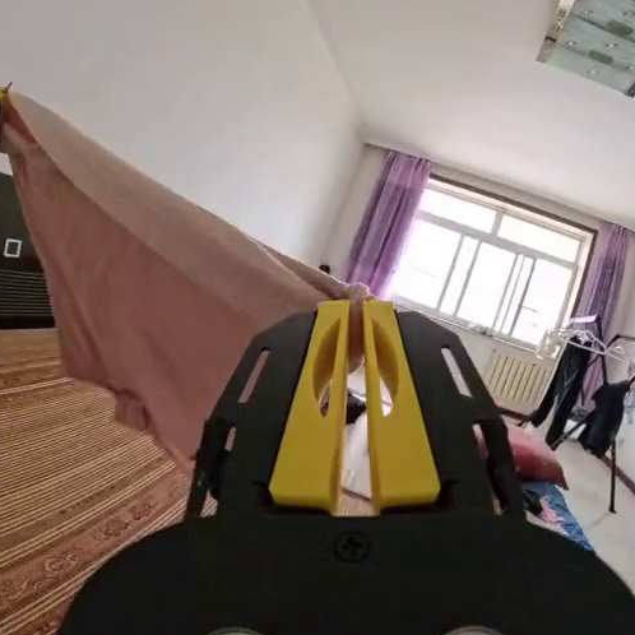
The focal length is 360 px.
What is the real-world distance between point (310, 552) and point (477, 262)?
4.677m

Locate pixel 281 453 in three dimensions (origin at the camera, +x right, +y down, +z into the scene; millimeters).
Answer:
(-8, 27, 71)

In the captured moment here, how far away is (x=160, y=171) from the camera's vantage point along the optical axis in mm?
1863

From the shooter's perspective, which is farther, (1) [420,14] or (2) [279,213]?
(2) [279,213]

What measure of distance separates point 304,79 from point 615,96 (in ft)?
8.258

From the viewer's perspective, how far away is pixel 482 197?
3.993m

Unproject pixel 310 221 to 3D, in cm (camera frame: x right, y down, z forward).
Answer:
(-8.6, -104.6, 383.2)

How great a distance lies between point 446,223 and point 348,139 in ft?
5.368

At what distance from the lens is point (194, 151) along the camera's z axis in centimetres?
202.1

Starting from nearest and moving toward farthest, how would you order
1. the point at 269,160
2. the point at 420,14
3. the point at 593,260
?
the point at 420,14 < the point at 269,160 < the point at 593,260

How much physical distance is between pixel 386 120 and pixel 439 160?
2.986 ft

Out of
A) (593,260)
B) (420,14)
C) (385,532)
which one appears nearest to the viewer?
(385,532)

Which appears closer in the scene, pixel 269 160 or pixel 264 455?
pixel 264 455

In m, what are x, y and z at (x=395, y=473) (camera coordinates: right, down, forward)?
(0.014, 0.030, 0.065)

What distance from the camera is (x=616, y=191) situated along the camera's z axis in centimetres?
280.6

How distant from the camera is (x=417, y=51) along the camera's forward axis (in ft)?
7.313

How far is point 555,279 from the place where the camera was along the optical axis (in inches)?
153.91

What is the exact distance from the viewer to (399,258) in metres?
4.250

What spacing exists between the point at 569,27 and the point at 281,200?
2652 mm

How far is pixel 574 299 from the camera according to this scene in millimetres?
3761

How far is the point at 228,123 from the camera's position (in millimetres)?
2148

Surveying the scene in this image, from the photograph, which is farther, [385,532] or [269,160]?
[269,160]

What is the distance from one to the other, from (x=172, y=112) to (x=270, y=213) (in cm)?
146.7
